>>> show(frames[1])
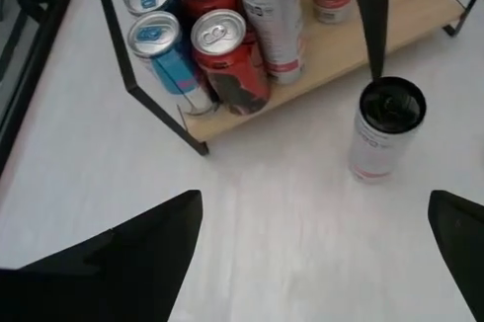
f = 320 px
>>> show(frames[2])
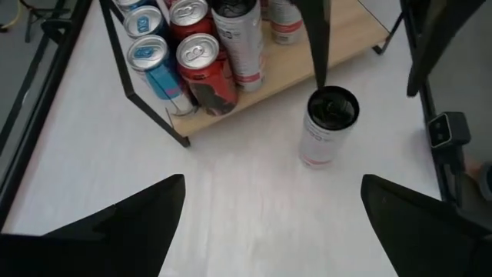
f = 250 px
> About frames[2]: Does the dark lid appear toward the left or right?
right
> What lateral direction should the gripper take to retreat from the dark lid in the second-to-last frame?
left
